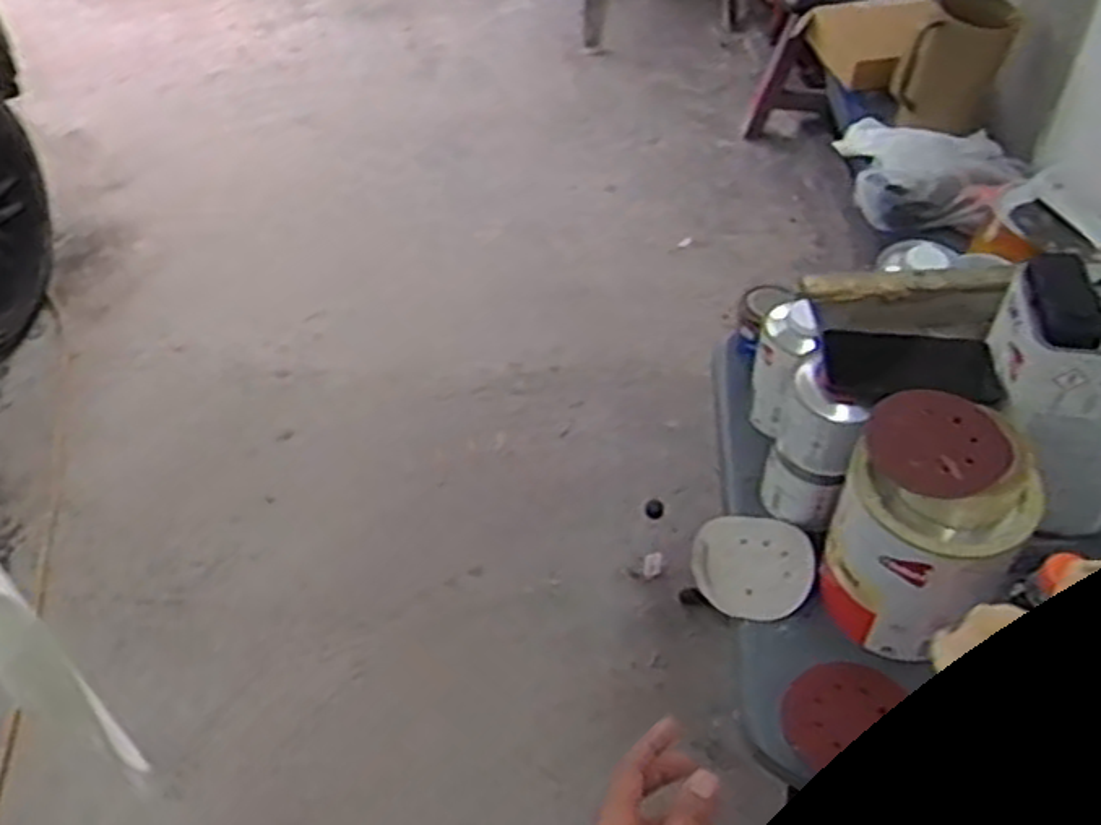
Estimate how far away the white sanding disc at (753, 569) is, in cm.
109.6
